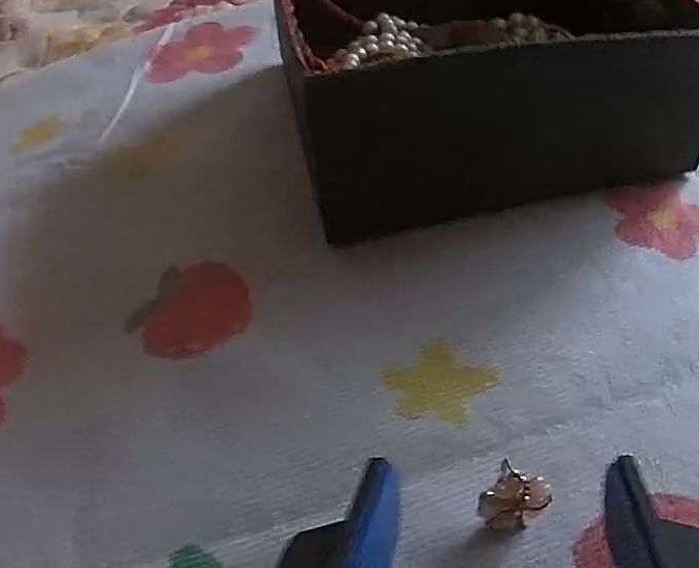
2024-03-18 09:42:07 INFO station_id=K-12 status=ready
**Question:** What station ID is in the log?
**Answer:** The station ID in the log is K-12.

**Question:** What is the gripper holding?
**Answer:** It isn't holding anything; its jaws are open around a small shiny ornament.

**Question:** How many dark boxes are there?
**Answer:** Just one

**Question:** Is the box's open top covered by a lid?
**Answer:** No, it's open

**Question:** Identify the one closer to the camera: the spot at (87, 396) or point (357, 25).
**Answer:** the spot at (87, 396)

